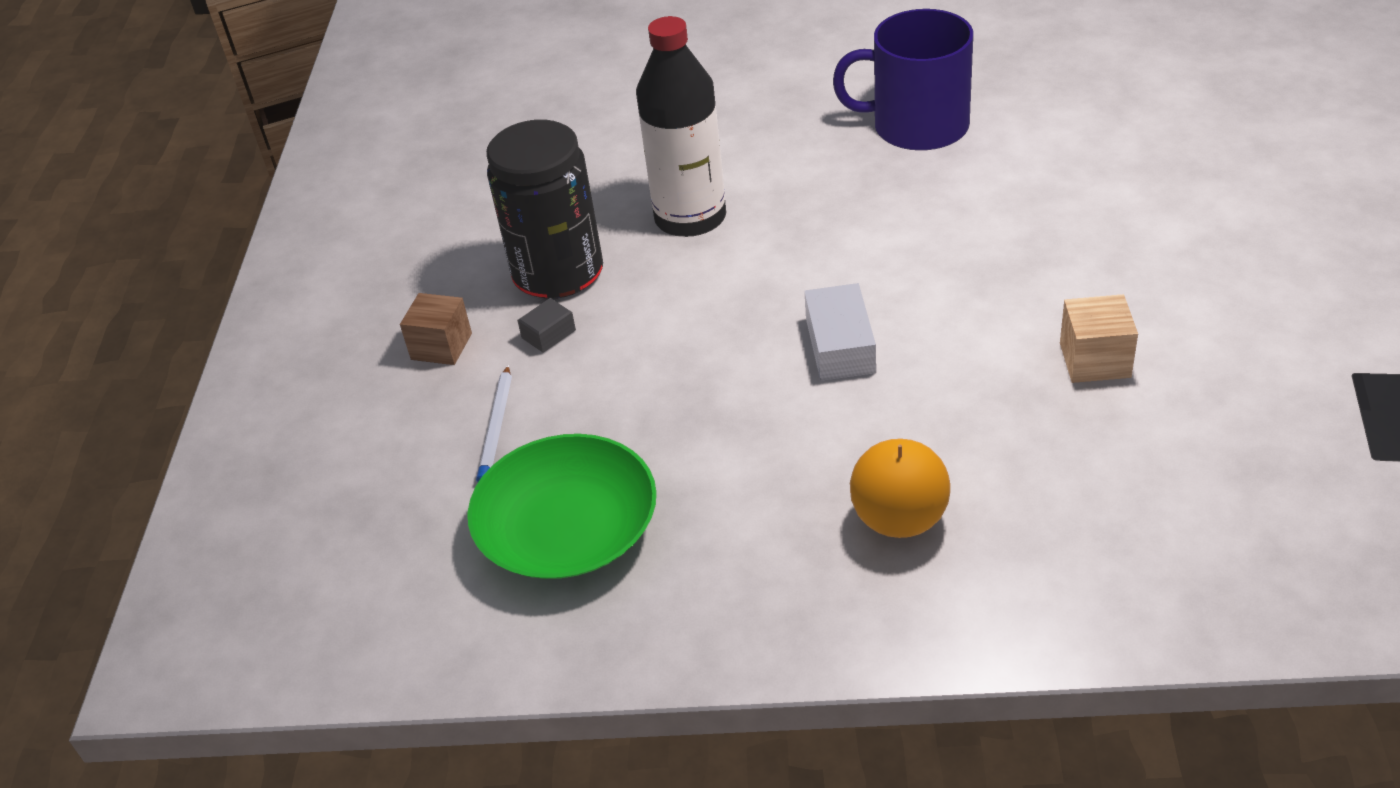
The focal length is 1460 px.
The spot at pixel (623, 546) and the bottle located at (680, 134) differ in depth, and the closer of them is the spot at pixel (623, 546).
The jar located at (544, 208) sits 1.135 m from the camera.
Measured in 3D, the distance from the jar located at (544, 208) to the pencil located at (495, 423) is 0.174 m.
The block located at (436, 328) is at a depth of 1.134 m.
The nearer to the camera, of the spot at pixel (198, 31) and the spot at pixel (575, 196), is the spot at pixel (575, 196).
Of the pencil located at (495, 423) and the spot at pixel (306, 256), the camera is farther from the spot at pixel (306, 256).
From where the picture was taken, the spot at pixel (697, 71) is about 1.161 m away.
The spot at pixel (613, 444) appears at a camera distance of 1.045 m.
